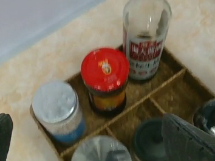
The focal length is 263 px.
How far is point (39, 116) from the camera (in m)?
0.326
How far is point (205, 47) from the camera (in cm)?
51.1
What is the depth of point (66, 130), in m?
0.362
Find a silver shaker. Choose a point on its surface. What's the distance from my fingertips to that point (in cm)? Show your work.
Where the fingertips would meet: pixel (85, 120), depth: about 14.9 cm
Silver shaker: pixel (58, 111), depth: about 32.6 cm
Forward = object depth - fingertip depth = 32.6 - 14.9 = 17.7 cm
Right of the fingertips: about -3.4 cm
Down from the fingertips: about 1.2 cm
Distance = sqrt(forward^2 + right^2 + down^2) = sqrt(17.7^2 + (-3.4)^2 + 1.2^2) = 18.1 cm
